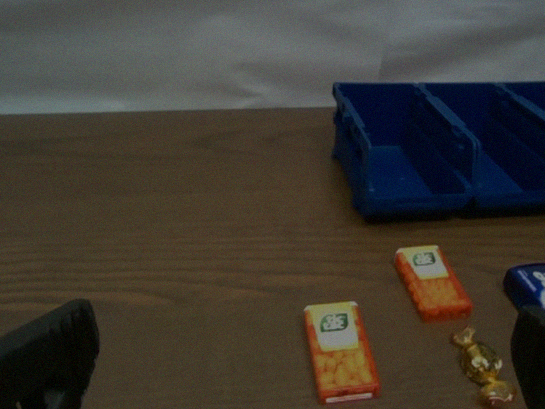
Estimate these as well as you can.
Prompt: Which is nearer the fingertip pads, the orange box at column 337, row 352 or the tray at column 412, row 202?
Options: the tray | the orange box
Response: the orange box

